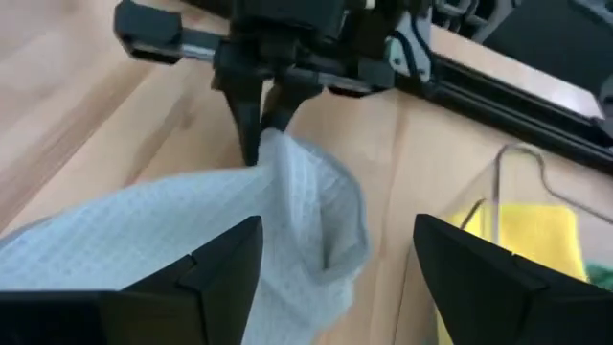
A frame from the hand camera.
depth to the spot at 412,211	10.5 in
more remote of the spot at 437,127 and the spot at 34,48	The spot at 437,127
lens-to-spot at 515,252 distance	7.6 in
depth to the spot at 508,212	8.3 in
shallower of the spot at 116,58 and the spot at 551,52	The spot at 116,58
